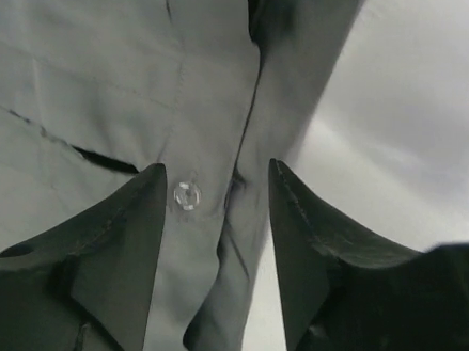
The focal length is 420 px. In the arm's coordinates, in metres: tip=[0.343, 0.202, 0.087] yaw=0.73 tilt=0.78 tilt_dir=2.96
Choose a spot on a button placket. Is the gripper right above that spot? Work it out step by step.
Button placket: at (216, 169)
Going straight down, the gripper lands at: (287, 126)
Error right in the image ≈ -0.036 m
Error up in the image ≈ -0.027 m
Image right, in the arm's axes = (cos(yaw), sin(yaw)) = (cos(0.73), sin(0.73)) = (0.745, 0.667)
Image up, in the arm's axes = (-sin(yaw), cos(yaw)) = (-0.667, 0.745)
Move = error right × image right + error up × image up = -0.036 × (0.745, 0.667) + (-0.027) × (-0.667, 0.745) = (-0.009, -0.044) m
Goal = tip + move = (0.343, 0.202) + (-0.009, -0.044) = (0.334, 0.158) m
Distance to move = √((-0.009)² + (-0.044)²) = 0.045 m
Lined up (within 0.02 m)? 0.045 ≥ 0.02, so no
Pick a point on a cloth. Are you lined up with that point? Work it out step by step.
Cloth: at (48, 17)
Going straight down, the gripper lands at: (287, 126)
Error right in the image ≈ -0.151 m
Error up in the image ≈ 0.048 m
Image right, in the arm's axes = (cos(yaw), sin(yaw)) = (cos(0.73), sin(0.73)) = (0.745, 0.667)
Image up, in the arm's axes = (-sin(yaw), cos(yaw)) = (-0.667, 0.745)
Move = error right × image right + error up × image up = -0.151 × (0.745, 0.667) + 0.048 × (-0.667, 0.745) = (-0.145, -0.065) m
Goal = tip + move = (0.343, 0.202) + (-0.145, -0.065) = (0.198, 0.137) m
Distance to move = √((-0.145)² + (-0.065)²) = 0.159 m
Lined up (within 0.02 m)? 0.159 ≥ 0.02, so no
